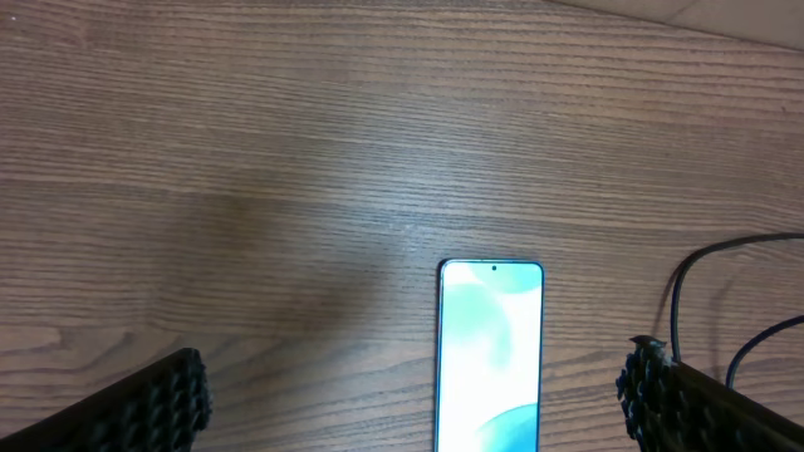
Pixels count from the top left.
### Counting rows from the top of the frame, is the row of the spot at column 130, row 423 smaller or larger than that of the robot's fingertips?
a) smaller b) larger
b

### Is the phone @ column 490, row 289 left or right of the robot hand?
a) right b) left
a

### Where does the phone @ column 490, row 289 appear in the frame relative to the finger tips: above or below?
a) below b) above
b

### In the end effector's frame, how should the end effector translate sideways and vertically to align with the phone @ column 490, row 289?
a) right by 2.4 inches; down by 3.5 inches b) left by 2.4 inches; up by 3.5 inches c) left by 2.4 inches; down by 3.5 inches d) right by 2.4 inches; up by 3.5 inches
a

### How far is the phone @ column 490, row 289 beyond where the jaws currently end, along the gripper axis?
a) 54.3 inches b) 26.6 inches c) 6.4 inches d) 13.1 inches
c

